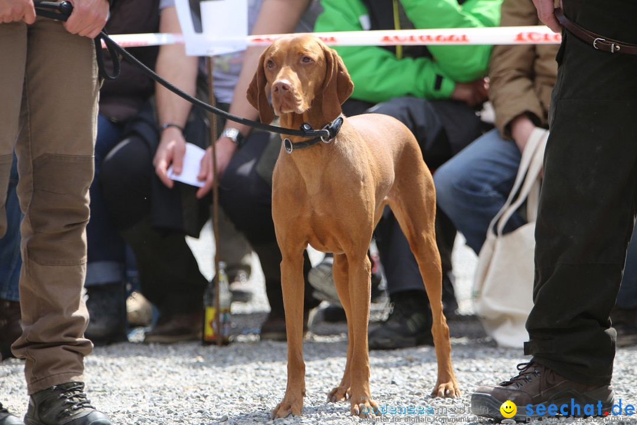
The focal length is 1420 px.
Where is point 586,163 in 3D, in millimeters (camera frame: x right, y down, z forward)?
(967, -176, 5113)

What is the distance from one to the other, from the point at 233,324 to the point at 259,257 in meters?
1.47

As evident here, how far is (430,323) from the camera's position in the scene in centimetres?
884

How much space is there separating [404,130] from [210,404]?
157cm

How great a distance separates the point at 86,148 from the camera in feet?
17.3

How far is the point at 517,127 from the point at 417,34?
858 millimetres

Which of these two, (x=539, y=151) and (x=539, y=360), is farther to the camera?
(x=539, y=151)

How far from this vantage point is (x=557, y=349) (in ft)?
17.0

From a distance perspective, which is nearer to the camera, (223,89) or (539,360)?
(539,360)

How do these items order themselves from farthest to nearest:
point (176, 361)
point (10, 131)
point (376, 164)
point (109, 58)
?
point (109, 58) → point (176, 361) → point (376, 164) → point (10, 131)

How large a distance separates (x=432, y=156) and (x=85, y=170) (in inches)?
174

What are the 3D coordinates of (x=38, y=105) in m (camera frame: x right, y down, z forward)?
(-1.00, -0.38, 5.06)

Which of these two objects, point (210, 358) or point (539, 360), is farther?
point (210, 358)

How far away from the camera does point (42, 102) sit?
505 centimetres

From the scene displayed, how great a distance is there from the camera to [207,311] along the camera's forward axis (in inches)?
350

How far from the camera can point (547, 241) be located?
526cm

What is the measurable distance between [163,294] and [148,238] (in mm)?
437

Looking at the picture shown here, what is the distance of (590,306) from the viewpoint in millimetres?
5074

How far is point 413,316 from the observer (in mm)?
8742

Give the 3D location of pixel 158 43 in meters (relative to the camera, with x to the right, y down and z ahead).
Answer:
(-0.99, -1.05, 8.80)

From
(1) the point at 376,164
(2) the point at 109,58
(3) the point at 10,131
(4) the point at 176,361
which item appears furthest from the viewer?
(2) the point at 109,58

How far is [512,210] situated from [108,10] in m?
3.70

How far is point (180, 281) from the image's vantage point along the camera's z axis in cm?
920
